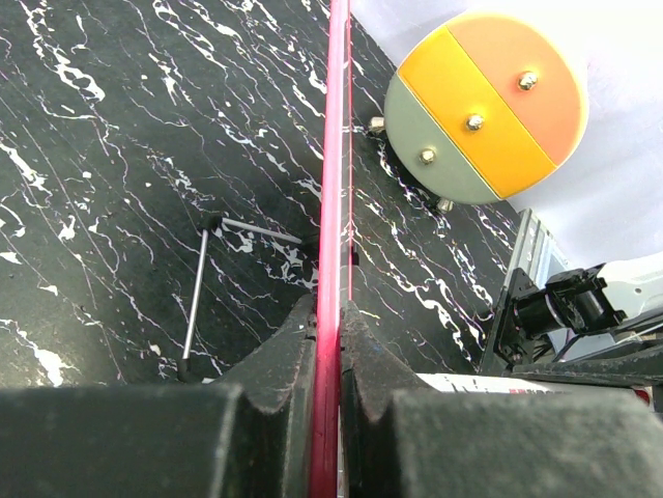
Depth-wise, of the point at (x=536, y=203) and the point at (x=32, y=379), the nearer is the point at (x=32, y=379).
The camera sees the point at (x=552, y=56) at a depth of 19 inches.
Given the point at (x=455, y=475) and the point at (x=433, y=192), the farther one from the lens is the point at (x=433, y=192).
